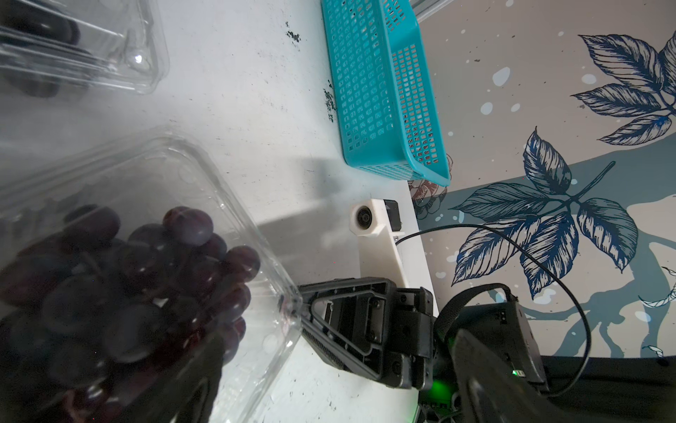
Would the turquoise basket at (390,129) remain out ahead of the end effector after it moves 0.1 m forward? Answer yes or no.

yes

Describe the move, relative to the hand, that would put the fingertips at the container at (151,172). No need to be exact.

left 0.12 m; up 0.04 m; forward 0.09 m

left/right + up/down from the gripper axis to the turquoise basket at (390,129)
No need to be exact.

right 0.07 m; up 0.04 m

